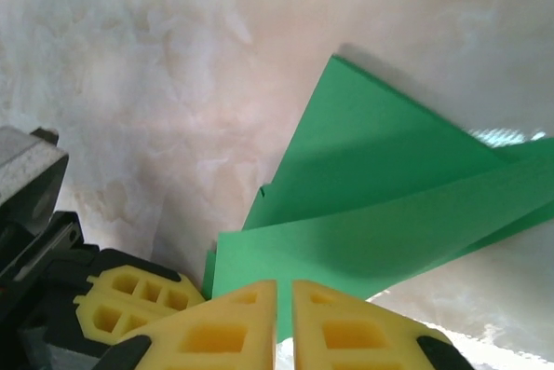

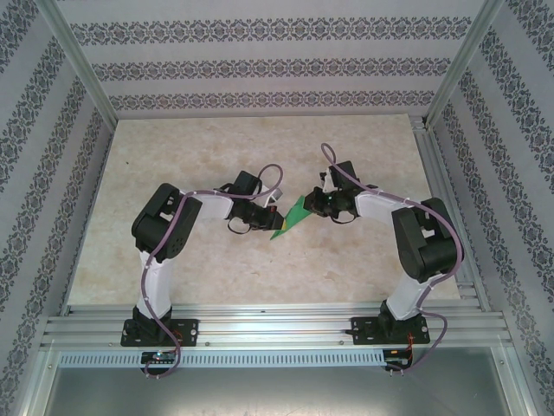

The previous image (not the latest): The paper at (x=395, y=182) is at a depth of 11.2 cm.
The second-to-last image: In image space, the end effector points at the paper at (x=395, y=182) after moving up.
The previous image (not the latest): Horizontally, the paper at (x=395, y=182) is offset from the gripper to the right.
